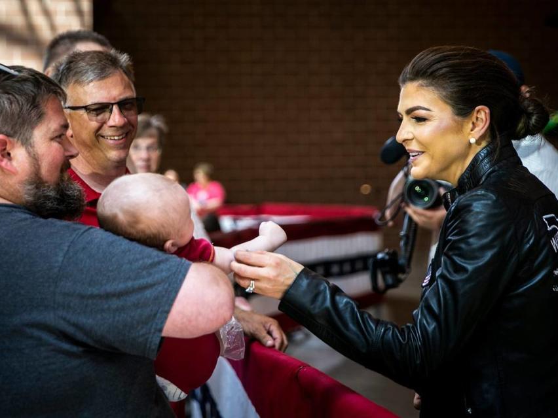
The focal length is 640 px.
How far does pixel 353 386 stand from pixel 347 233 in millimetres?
2370

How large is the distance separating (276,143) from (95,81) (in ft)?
30.9

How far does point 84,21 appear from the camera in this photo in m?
5.89

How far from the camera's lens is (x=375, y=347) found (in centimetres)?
143

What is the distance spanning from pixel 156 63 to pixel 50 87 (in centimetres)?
1011

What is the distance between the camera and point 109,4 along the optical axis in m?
10.9

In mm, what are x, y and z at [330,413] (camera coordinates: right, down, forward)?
(132, 523, 1640)

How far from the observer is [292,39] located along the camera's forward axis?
37.3 ft

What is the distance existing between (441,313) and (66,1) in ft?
17.7

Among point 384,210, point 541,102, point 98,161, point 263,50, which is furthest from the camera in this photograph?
point 263,50

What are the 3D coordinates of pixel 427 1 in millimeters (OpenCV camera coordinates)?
(2686, -3743, 11567)

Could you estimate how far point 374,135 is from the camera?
463 inches

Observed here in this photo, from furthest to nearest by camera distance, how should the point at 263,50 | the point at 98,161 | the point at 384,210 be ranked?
the point at 263,50, the point at 384,210, the point at 98,161

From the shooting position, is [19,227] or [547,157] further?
[547,157]

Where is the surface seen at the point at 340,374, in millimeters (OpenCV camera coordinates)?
(506, 1370, 5298)

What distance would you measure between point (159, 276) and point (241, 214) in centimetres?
841

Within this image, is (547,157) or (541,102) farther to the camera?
(547,157)

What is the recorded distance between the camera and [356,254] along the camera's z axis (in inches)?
280

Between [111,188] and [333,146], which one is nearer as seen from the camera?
[111,188]

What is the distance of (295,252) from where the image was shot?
6.34m

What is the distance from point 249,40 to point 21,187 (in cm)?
1036

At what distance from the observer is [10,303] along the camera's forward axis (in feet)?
3.93

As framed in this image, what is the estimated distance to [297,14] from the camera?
1136 cm
